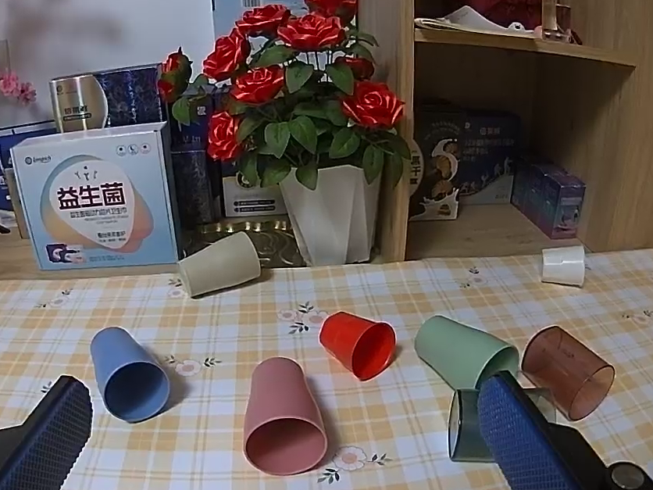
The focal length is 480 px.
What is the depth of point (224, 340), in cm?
57.3
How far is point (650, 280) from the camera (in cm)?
62.7
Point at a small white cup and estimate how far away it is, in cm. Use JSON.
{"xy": [560, 264], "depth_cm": 62.4}
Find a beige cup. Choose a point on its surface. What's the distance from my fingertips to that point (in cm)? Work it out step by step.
Where the fingertips would meet: at (280, 364), depth ≈ 13.1 cm
Beige cup: at (226, 264), depth ≈ 65.8 cm
Ahead = object depth − fingertip depth = 65.8 − 13.1 = 52.7 cm
Right of the fingertips ≈ -7.5 cm
Down from the fingertips ≈ 0.1 cm
Straight-line distance = √(ahead² + right² + down²) = √(52.7² + (-7.5)² + 0.1²) = 53.2 cm
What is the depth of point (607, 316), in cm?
56.1
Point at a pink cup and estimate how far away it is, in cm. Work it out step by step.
Position in the image: (283, 448)
Edges: (244, 416), (321, 416)
Span in the image = 321 − 244 = 77 px
True span ≈ 6.4 cm
Distance from the camera = focal length × true span ÷ span in the image = 480 × 6.4 ÷ 77 = 39.9 cm
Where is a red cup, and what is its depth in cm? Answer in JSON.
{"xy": [365, 345], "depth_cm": 52.2}
